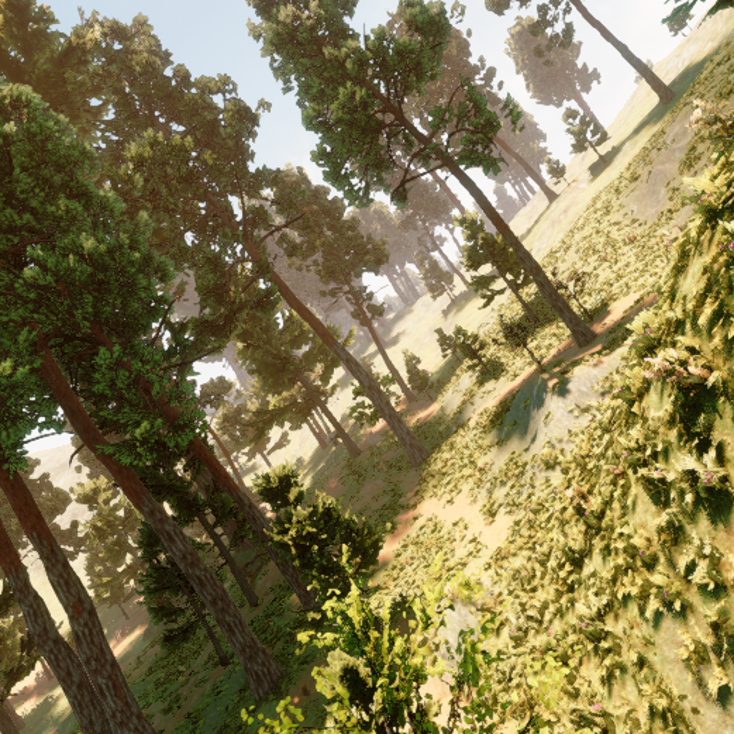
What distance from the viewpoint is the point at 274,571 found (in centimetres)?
2632

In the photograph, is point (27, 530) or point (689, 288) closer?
point (689, 288)

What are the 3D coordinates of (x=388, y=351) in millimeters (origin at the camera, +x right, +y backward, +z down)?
(3585, -73815, -2806)

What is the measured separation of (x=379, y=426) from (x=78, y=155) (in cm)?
2996

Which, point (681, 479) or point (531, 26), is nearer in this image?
point (681, 479)

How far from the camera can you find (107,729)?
56.3 ft

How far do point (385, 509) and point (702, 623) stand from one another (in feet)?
62.2

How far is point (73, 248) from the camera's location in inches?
590

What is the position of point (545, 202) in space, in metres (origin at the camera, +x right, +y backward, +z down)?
(27.55, -66.98, -25.47)

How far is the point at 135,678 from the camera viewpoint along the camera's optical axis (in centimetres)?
2487

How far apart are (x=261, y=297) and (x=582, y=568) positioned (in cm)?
2062

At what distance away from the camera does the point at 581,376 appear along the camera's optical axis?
1542cm

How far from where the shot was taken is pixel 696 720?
248 inches

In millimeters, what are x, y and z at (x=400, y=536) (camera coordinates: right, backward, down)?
(1517, -20288, 7302)

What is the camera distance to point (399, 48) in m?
16.6

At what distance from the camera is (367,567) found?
1365 centimetres

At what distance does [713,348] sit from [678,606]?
3.67m

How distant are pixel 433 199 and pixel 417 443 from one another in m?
50.3

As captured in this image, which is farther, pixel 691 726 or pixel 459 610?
pixel 459 610

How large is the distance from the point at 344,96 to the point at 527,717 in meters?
19.5

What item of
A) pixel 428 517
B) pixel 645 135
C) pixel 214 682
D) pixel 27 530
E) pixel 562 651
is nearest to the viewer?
pixel 562 651

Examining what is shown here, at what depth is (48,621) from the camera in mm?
17617

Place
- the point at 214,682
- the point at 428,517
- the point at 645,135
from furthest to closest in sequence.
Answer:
1. the point at 645,135
2. the point at 428,517
3. the point at 214,682
